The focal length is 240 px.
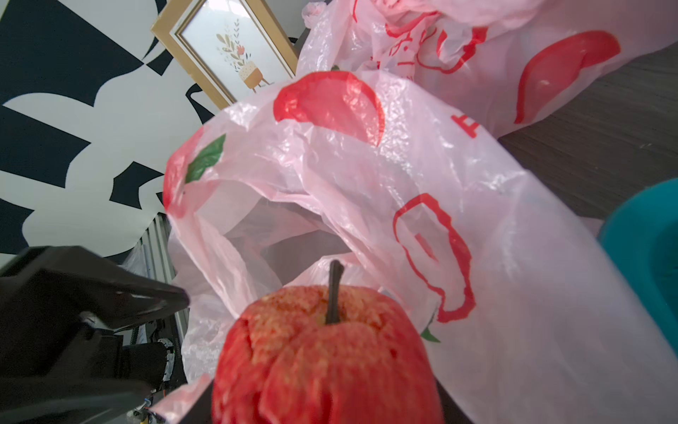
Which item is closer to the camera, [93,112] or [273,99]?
[273,99]

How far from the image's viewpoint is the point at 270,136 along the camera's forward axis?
0.120 metres

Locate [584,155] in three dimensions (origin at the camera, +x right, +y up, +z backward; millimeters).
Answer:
(200, 42, -185)

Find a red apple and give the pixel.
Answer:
(326,360)

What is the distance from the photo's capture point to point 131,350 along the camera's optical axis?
0.336m

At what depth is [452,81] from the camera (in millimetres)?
154

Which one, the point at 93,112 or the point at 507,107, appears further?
the point at 93,112

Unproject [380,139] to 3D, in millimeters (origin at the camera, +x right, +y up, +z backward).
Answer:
(23, 31, -106)

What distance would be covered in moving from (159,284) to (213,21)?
0.312m

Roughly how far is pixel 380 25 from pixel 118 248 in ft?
2.256

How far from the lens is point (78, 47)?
34.8cm

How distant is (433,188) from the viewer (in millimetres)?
93

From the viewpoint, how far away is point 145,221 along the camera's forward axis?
0.552 m

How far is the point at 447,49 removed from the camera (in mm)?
149

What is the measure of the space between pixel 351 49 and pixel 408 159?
13.4cm

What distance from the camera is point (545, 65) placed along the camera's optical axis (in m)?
0.138

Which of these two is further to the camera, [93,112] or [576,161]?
[93,112]

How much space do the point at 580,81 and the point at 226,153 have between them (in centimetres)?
20.9
